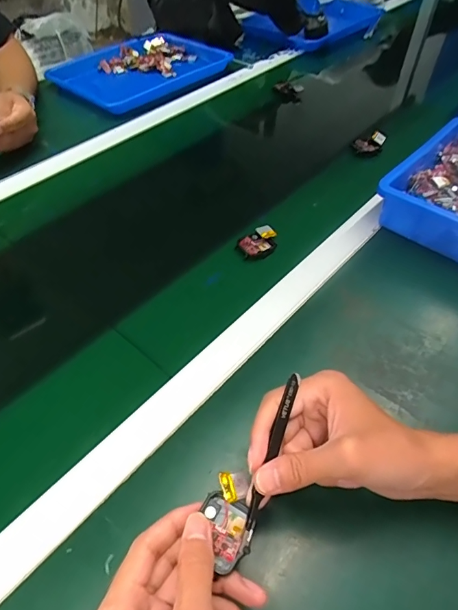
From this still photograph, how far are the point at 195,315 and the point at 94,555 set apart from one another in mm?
253

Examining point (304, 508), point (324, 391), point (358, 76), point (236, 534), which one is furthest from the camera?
point (358, 76)

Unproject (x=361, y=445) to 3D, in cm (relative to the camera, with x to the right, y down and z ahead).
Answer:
(8.5, 9.0, 26.8)

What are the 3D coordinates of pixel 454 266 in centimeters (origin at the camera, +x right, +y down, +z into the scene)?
(27.3, -4.6, 50.5)

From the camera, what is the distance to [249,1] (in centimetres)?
91.4

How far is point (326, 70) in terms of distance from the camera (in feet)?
4.351

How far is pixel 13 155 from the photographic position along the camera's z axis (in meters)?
0.729

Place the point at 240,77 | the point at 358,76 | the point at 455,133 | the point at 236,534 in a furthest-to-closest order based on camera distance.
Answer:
the point at 358,76 > the point at 240,77 > the point at 455,133 > the point at 236,534

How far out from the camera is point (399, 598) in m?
0.293

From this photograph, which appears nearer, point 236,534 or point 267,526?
point 236,534

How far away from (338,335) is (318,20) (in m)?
0.869

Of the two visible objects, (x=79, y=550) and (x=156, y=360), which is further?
(x=156, y=360)

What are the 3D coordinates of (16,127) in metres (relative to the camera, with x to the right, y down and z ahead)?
(-0.317, -0.266, 0.623)

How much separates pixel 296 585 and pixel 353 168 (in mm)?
629

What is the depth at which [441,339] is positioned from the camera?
44.0cm

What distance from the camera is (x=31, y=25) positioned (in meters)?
1.900

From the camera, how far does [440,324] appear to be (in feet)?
1.489

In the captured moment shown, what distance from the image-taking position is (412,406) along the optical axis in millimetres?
392

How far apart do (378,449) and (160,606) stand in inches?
6.57

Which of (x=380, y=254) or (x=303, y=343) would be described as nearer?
(x=303, y=343)

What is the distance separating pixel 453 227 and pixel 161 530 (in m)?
0.432

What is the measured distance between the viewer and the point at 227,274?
524 mm

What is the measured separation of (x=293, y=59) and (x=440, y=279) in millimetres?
727
